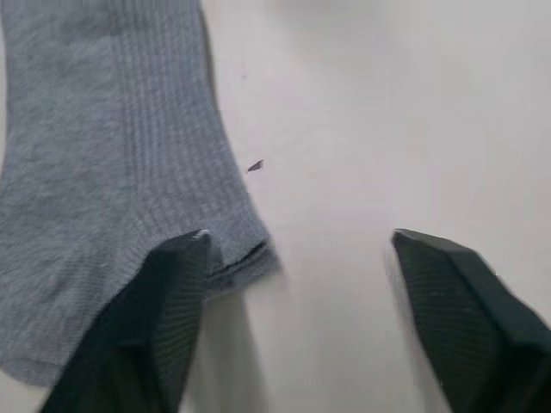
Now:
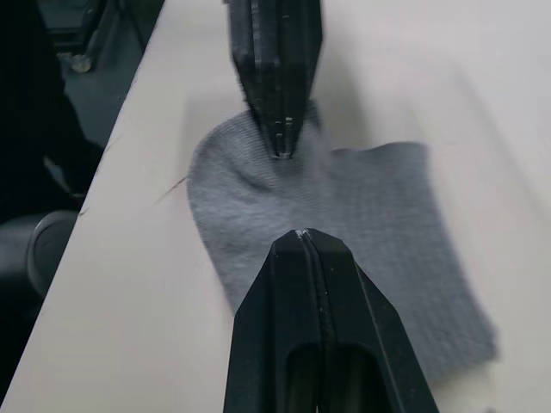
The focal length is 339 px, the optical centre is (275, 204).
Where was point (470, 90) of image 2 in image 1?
out of view
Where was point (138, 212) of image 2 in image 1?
out of view
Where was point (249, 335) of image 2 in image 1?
on the gripper
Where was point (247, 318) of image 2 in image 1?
on the gripper
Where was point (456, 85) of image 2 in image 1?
out of view
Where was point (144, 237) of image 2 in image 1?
out of view
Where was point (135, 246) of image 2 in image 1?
out of view
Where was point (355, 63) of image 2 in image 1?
out of view
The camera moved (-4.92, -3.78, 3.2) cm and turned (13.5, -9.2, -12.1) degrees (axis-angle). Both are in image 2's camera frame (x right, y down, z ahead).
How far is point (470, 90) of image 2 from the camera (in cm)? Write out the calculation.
Match in image 1: out of view, so can't triangulate
Depth by eye ≈ 17.6 cm
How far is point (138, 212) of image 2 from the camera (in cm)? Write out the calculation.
Match in image 1: out of view, so can't triangulate
Depth by eye ≈ 13.8 cm
